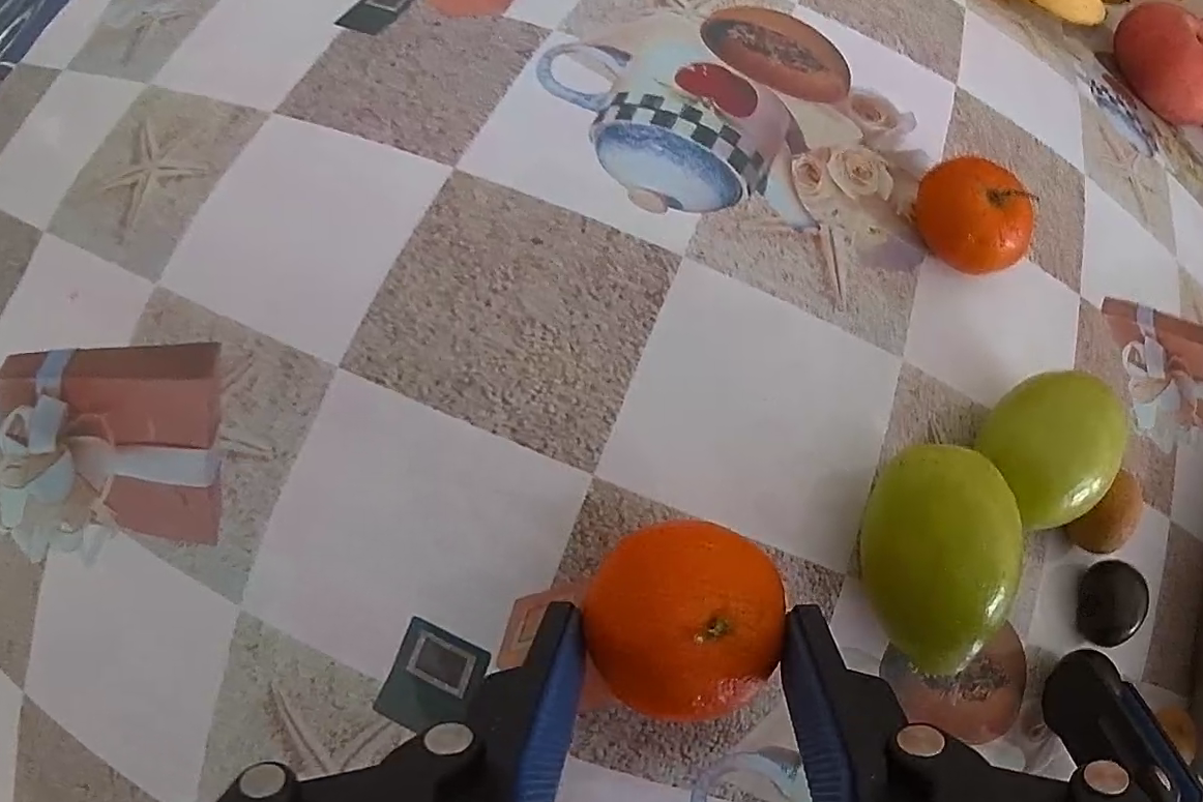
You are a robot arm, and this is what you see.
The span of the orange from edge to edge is 3.7 cm.
